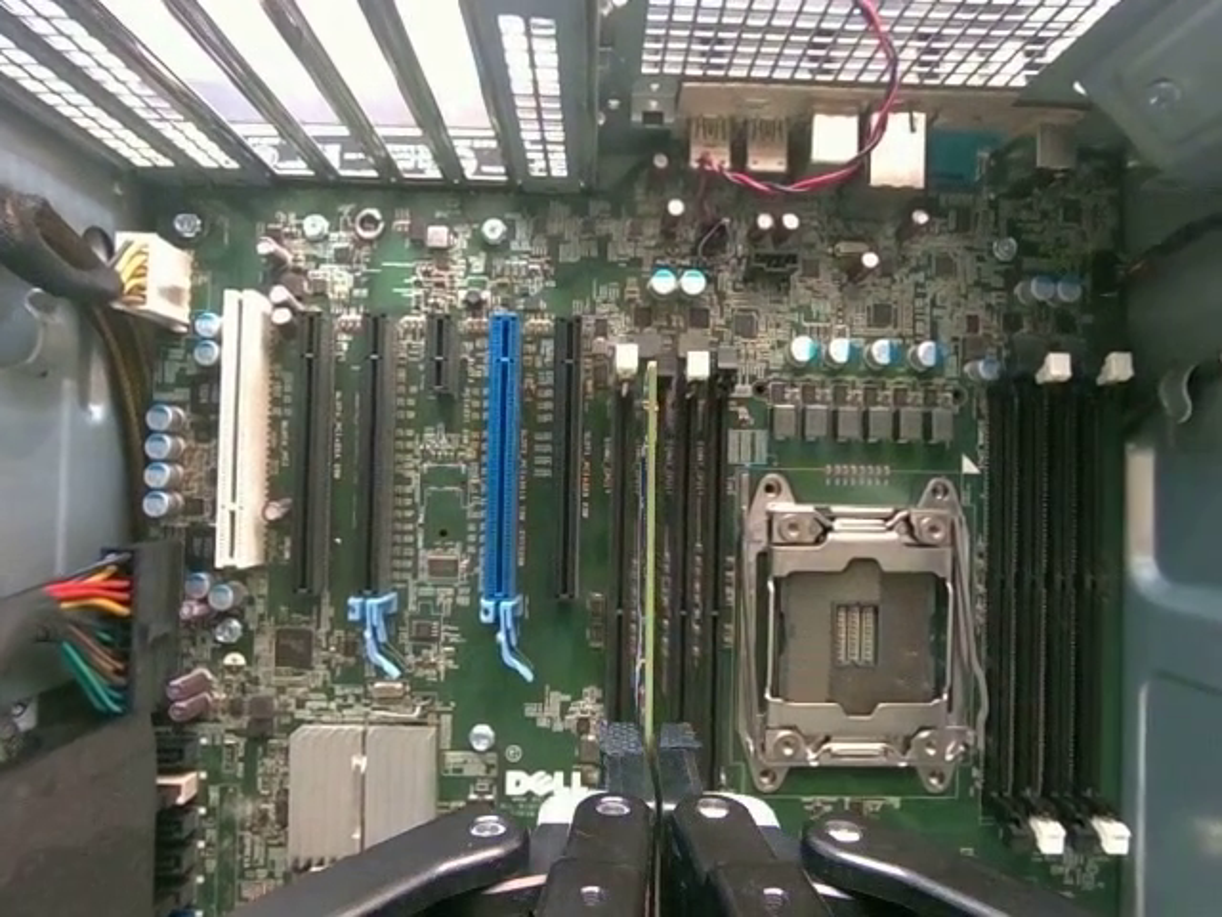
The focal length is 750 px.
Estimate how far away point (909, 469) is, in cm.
25.1
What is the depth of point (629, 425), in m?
0.247
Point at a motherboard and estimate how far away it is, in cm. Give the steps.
Pixel: (524, 472)
Endpoints: (180, 534), (1117, 532)
Size in the image = sqrt((1117 - 180)**2 + (534 - 532)**2) = 937 px
Real size ~ 31.2 cm
Depth = focal length * real size / size in the image = 750 * 31.2 / 937 = 25.0 cm
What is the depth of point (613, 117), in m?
0.233
